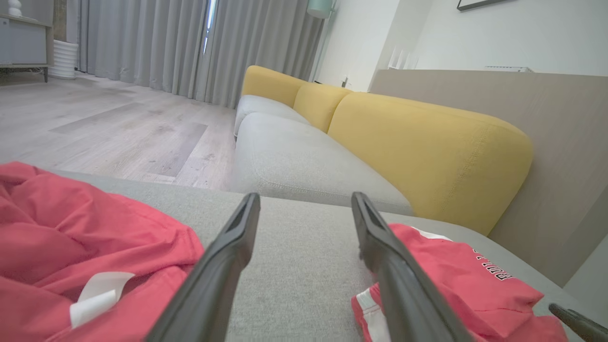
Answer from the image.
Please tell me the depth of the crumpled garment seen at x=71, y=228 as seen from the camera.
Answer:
about 6.7 in
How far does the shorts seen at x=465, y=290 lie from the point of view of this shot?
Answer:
about 10.8 in
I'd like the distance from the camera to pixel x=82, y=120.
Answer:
about 56.1 in
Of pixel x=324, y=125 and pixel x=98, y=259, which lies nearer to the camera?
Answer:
pixel x=98, y=259
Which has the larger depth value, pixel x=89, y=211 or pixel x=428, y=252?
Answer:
pixel x=428, y=252
